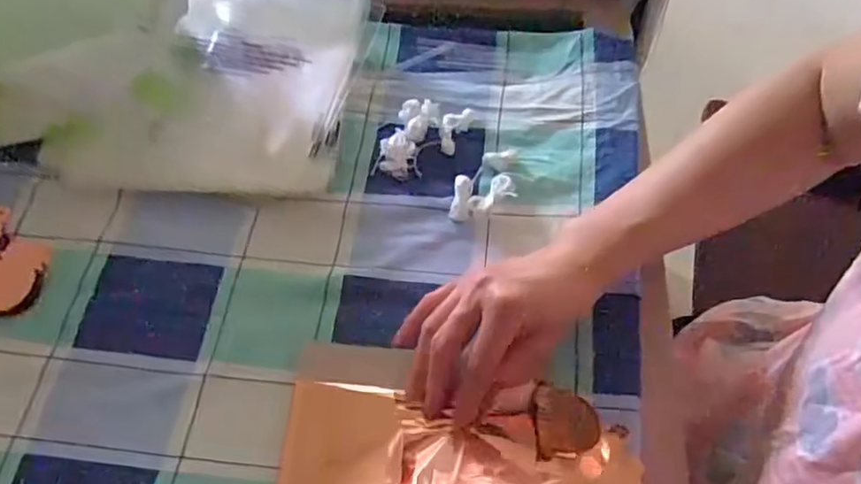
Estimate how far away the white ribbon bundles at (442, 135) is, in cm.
46.8
